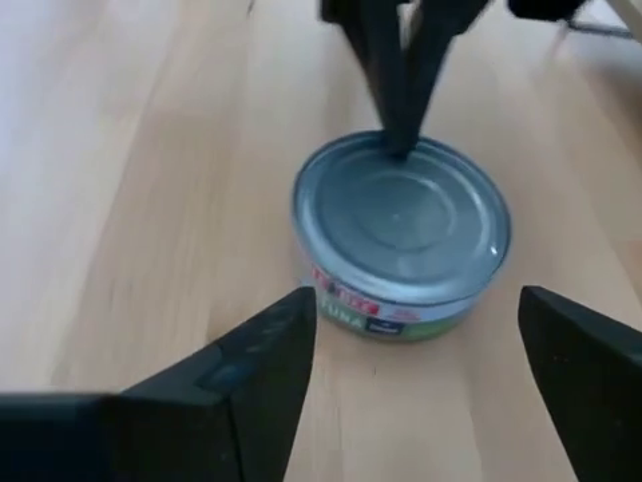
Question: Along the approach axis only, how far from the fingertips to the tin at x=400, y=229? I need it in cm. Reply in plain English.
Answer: The tin at x=400, y=229 lies ahead of the gripper tips, along the gripper axis, by 6.3 centimeters.

